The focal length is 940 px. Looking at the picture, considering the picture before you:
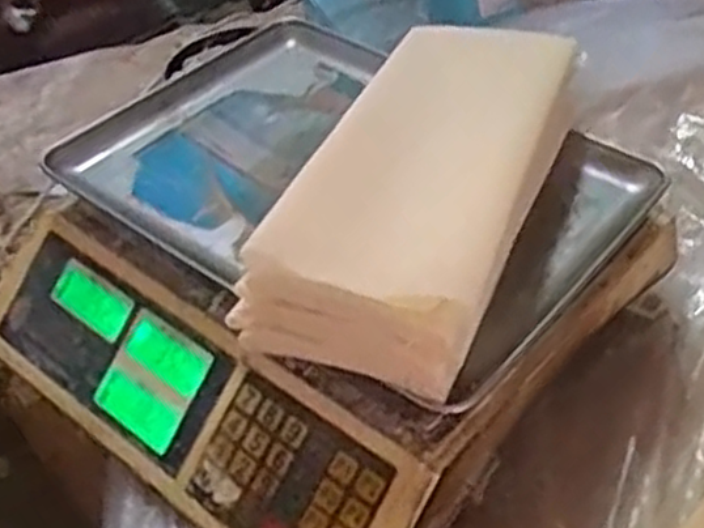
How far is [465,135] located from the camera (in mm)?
514

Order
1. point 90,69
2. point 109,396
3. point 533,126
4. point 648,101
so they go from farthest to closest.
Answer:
point 90,69, point 648,101, point 109,396, point 533,126

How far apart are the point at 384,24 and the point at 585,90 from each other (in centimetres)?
20.0

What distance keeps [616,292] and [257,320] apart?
0.214 m

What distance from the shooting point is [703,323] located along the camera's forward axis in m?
0.609

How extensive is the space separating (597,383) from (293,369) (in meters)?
0.199

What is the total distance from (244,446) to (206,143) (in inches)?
8.63

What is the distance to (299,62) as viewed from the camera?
685 millimetres

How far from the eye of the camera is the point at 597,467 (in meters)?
0.549

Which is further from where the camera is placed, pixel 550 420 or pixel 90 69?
pixel 90 69

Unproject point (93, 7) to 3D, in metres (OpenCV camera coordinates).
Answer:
(-0.441, -0.442, 1.644)

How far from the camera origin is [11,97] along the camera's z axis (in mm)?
883

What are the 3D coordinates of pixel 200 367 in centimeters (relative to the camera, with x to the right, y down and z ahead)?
(-8.6, 5.9, 55.1)

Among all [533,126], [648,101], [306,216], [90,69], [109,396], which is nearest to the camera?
[306,216]

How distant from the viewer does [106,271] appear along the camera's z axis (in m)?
0.602

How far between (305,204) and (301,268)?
3.9cm

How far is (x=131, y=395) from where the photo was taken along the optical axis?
1.860 ft

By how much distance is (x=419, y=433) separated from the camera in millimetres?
476

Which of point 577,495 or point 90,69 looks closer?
point 577,495

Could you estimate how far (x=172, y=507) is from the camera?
53.4 centimetres

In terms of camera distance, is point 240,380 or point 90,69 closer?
point 240,380

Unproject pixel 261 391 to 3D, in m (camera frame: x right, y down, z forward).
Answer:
(-0.048, 0.069, 0.519)

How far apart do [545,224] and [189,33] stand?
530 millimetres
